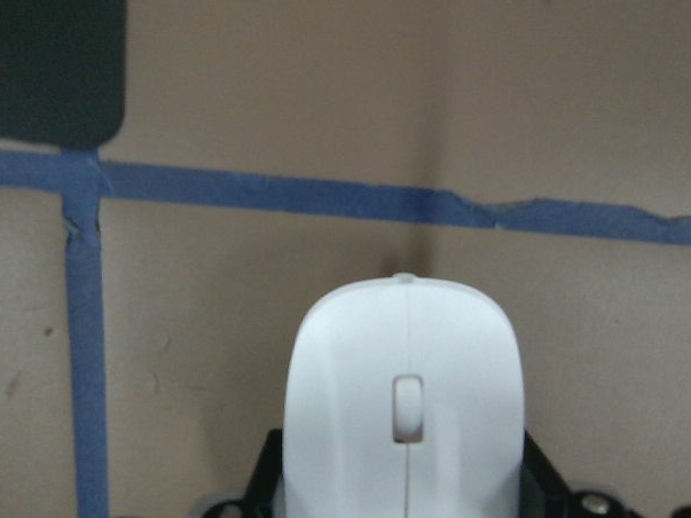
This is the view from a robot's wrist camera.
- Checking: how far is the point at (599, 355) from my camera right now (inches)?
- 6.3 in
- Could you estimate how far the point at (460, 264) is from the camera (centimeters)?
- 15.2 cm
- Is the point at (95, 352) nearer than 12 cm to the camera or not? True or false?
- False
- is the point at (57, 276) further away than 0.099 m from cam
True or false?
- True
